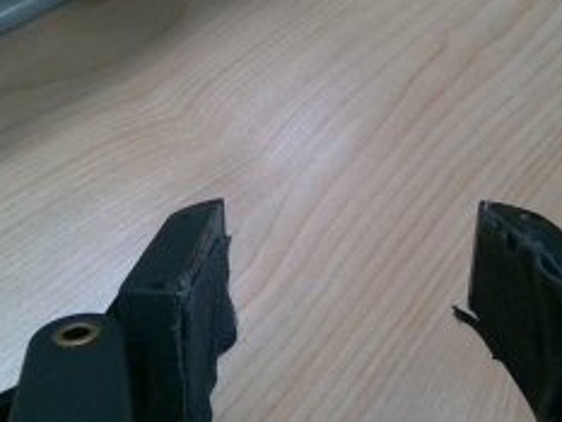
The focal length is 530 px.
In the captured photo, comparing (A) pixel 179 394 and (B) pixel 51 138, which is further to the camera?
(B) pixel 51 138

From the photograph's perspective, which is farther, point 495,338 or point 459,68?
point 459,68

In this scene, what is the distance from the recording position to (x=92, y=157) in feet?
0.619

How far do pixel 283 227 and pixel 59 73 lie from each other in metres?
0.102

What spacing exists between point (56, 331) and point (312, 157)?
0.507 feet

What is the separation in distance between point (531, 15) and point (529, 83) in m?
0.055

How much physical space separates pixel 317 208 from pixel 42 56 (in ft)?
0.388

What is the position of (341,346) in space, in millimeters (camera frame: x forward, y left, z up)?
(182, -21, -48)

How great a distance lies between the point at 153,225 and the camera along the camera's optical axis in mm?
183

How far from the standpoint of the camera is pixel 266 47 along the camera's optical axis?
235 mm

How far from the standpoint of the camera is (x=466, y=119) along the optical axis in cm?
24.9

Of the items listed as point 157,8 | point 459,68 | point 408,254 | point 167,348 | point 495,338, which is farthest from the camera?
point 459,68

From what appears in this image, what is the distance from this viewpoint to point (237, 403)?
16.4cm

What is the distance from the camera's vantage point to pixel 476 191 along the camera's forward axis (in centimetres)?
23.1

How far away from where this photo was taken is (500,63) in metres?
0.274

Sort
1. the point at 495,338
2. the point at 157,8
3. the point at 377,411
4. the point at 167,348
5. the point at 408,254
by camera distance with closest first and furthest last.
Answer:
the point at 167,348 < the point at 495,338 < the point at 377,411 < the point at 408,254 < the point at 157,8

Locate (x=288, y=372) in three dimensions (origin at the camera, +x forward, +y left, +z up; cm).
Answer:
(17.3, -0.3, -5.4)

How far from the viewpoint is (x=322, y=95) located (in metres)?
0.231

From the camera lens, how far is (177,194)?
0.191m

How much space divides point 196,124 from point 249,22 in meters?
0.062

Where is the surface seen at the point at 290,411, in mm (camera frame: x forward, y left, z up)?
(168, -3, -65)

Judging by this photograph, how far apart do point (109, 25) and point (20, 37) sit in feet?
0.110

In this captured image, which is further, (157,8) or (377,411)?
(157,8)
